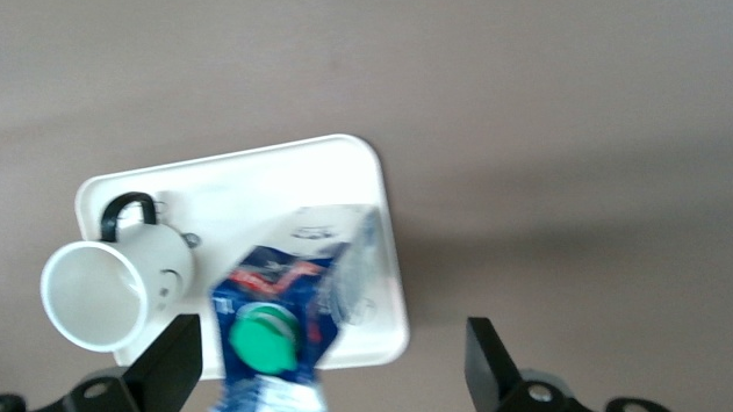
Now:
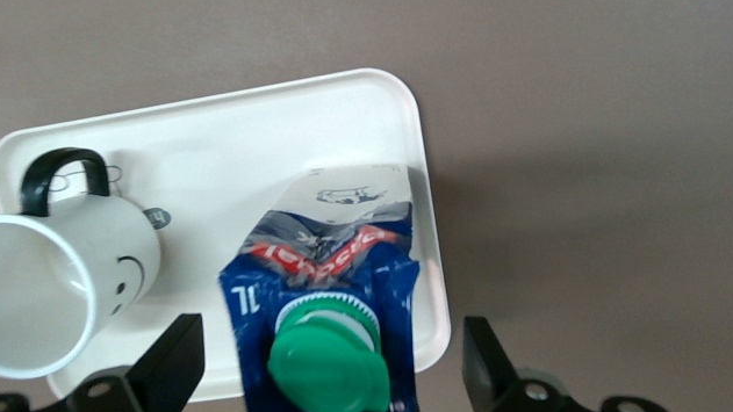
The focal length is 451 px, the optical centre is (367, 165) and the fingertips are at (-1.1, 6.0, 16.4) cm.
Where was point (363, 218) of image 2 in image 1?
[309, 254]
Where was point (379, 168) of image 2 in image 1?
[346, 209]
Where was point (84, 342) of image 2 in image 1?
[140, 330]
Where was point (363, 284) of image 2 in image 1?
[289, 299]
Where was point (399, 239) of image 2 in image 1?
[321, 272]
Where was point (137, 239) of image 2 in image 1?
[176, 257]
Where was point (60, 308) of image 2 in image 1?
[123, 305]
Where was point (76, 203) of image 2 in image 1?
[135, 230]
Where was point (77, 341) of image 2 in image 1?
[133, 329]
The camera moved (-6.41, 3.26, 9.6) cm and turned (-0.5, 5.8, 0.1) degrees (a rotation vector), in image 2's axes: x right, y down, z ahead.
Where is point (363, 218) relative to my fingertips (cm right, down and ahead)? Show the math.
Match in image 1: (309, 254)
Lens distortion: small
Corrected for the turn = (309, 254) rotated by (0.5, -5.8, -0.1) degrees = (262, 252)
Shift in x = 262 − 363 = -101 px
Pixels from centre = 262 − 367 = -105 px
Depth = (focal length × move right − pixels from centre × move ahead) / shift = (451 × (-6.41) − (-105) × 9.6) / (-101) = (-2890.91 − (-1008)) / (-101) = -1882.91 / (-101) = 18.6 cm
Right of the camera = (x − centre x) × depth / focal length = (363 − 367) × 18.6 / 451 = -0.2 cm
Down from the camera = (y − centre y) × depth / focal length = (218 − 165) × 18.6 / 451 = 2.2 cm
From the fingertips = (right, down, depth) − fingertips = (-0.2, 2.2, 18.6) − (-1.1, 6.0, 16.4) = (0.9, -3.8, 2.2) cm
Between the fingers? no
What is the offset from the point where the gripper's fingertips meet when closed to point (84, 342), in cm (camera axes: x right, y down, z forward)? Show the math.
Match in image 1: (140, 330)
Lens distortion: small
Corrected for the turn = (140, 330) rotated by (0.5, -5.8, -0.1) degrees = (81, 336)
Shift in y = 336 − 342 = -6 px, too small to triangulate
Depth by eye ≈ 25.5 cm
Right of the camera ≈ -16.2 cm
Down from the camera ≈ 10.2 cm
From the fingertips = (right, down, depth) − fingertips = (-16.2, 10.2, 25.5) − (-1.1, 6.0, 16.4) = (-15.1, 4.2, 9.1) cm
Between the fingers? no
